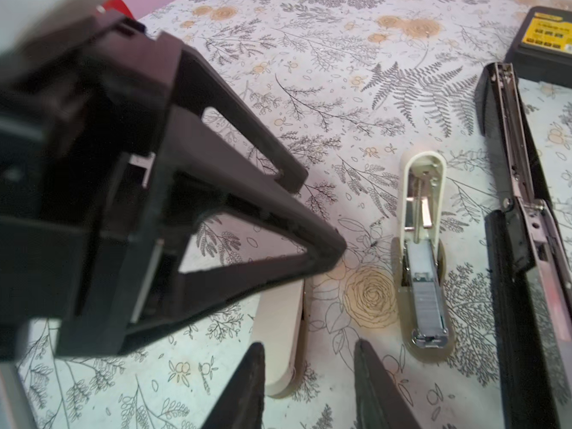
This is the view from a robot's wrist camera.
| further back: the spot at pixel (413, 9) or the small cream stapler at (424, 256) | the spot at pixel (413, 9) |
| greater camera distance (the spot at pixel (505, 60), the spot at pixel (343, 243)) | the spot at pixel (505, 60) |
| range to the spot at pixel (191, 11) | 437 millimeters |
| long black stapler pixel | (526, 234) |
